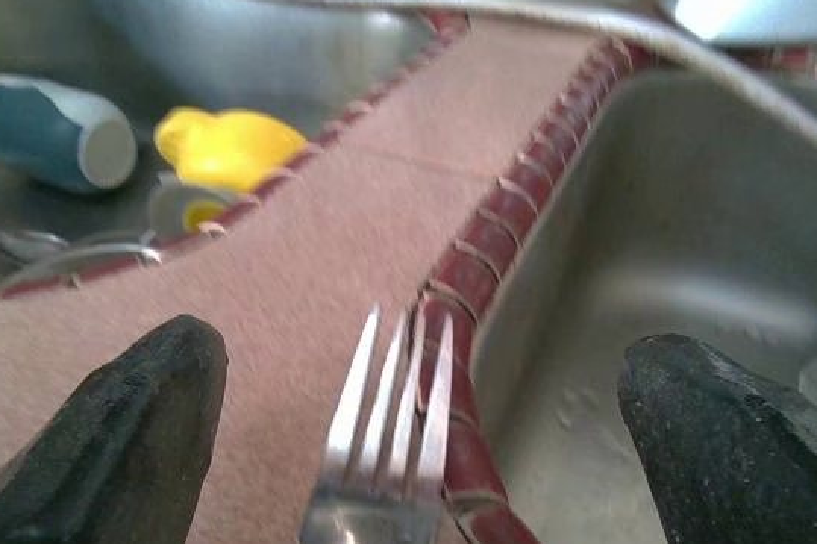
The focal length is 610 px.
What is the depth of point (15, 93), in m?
0.457
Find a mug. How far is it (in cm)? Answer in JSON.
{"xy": [62, 134], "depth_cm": 44.7}
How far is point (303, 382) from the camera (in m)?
0.137
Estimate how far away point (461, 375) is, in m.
0.141
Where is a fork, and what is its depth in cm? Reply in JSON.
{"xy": [366, 535], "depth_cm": 10.7}
